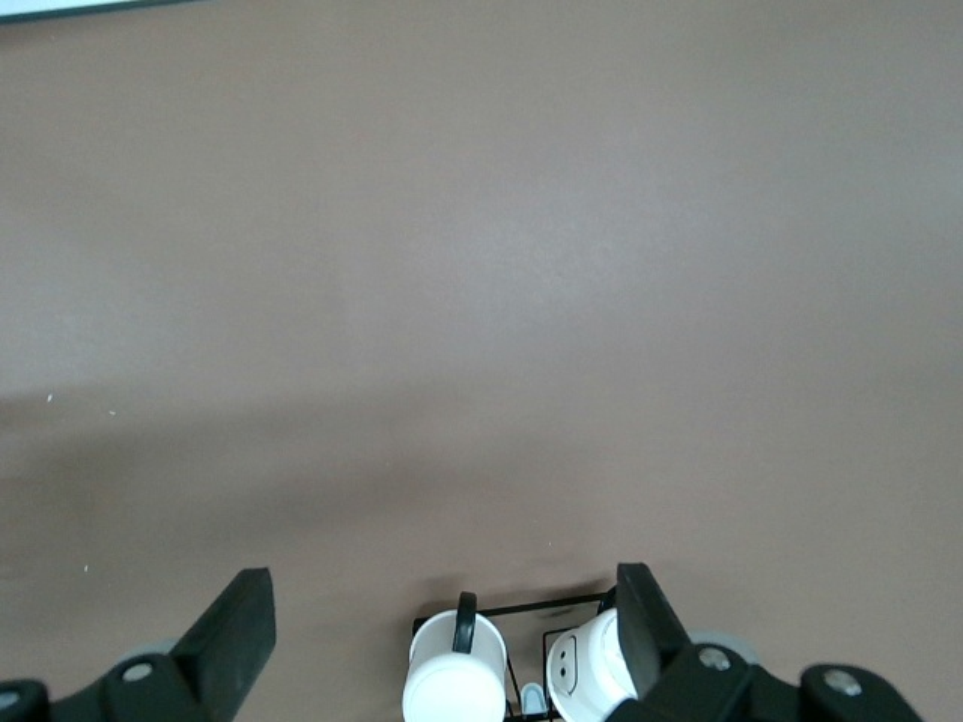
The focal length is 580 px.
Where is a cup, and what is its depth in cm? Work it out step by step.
Pixel: (456, 658)
Edge pixels: (410, 657), (506, 657)
Size in the image = 506 - 410 = 96 px
Physical size ≈ 8.5 cm
Distance = focal length · physical size / size in the image = 580 · 8.5 / 96 = 51.4 cm
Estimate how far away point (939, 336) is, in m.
0.618
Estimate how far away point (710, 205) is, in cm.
60.1
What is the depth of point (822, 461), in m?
0.626
